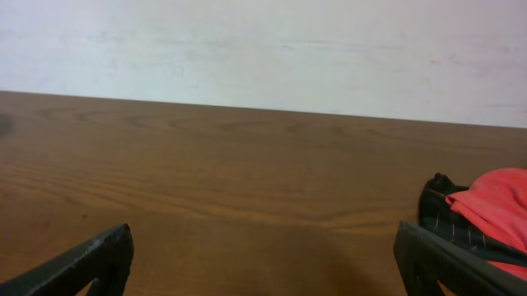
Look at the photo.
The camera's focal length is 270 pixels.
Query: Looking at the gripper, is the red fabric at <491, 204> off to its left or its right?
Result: Looks like right.
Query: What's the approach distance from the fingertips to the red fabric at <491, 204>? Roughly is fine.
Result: Still 8 inches.
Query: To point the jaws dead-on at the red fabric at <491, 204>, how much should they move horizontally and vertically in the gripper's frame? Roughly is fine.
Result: Move 11 inches to the right and 5 inches down.
